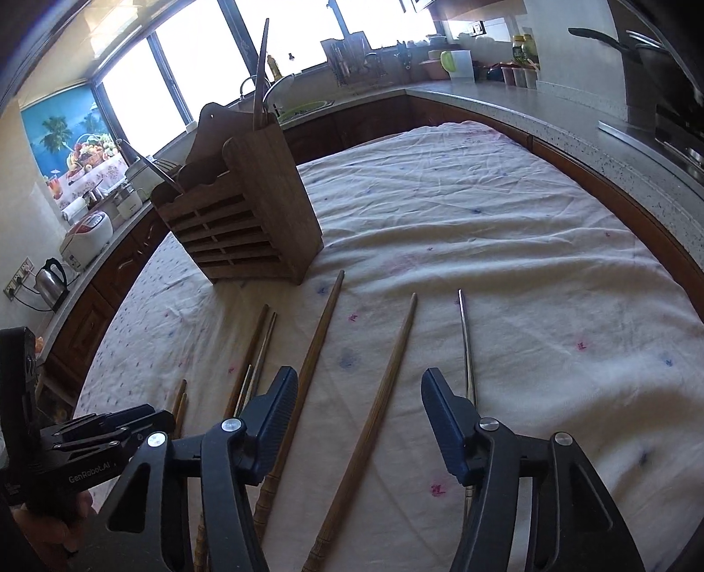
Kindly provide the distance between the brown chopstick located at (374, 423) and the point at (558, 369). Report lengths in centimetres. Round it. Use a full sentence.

A string stretched from the brown chopstick located at (374, 423) to the point at (558, 369) would measure 11 centimetres.

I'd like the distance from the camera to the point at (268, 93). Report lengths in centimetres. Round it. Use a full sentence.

From the look of it, the point at (268, 93) is 15 centimetres from the camera.

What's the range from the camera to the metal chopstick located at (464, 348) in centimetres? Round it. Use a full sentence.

Along the camera's viewing axis, the metal chopstick located at (464, 348) is 15 centimetres out.

